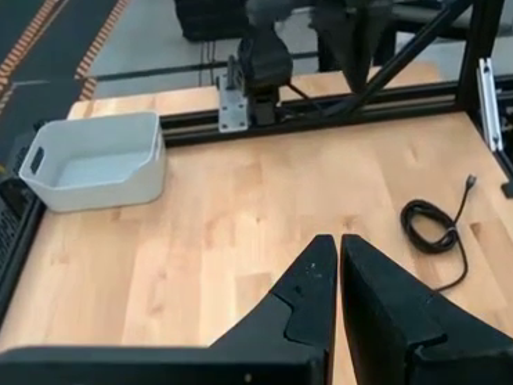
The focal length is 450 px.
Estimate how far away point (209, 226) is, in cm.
65.4
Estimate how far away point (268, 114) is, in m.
0.775
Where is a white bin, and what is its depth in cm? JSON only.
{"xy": [94, 164], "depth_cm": 74.7}
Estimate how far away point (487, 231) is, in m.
0.615
